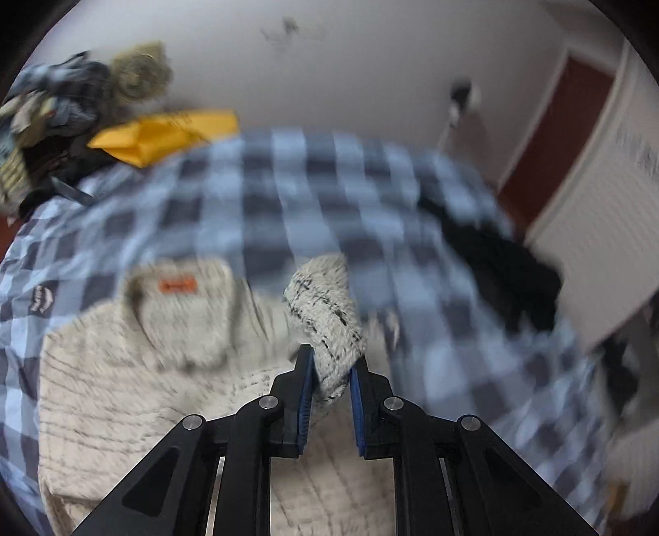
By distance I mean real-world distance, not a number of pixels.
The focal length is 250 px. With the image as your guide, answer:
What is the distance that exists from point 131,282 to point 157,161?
37.5 cm

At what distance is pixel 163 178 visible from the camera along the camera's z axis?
1.406 feet

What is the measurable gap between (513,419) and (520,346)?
0.145 metres

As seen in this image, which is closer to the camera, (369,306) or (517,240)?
(369,306)

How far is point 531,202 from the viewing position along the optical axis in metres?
1.747

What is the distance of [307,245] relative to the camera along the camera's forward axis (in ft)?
1.356

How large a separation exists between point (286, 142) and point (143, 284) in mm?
475

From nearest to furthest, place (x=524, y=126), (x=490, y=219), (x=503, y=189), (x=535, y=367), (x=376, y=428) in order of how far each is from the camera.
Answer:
1. (x=376, y=428)
2. (x=535, y=367)
3. (x=490, y=219)
4. (x=524, y=126)
5. (x=503, y=189)

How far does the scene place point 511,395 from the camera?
0.329m

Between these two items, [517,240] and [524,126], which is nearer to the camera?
[517,240]

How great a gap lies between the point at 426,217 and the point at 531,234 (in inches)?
48.00

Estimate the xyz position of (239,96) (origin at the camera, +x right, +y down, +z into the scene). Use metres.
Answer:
(-0.595, -1.184, 1.186)

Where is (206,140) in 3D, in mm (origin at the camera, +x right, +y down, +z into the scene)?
(-327, -372, 518)

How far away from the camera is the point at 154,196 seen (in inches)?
15.63

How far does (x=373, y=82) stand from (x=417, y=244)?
1.505 m

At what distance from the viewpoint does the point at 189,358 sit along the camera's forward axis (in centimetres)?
25.3

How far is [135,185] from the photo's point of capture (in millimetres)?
406

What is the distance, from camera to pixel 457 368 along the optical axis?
334mm

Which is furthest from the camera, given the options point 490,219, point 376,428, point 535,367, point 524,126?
point 524,126

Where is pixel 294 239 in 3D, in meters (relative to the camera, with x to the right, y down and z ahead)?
(-0.066, -0.077, 0.418)

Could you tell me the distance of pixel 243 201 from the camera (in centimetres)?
44.5

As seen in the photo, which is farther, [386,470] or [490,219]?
[490,219]

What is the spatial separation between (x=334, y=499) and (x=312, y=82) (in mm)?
1830
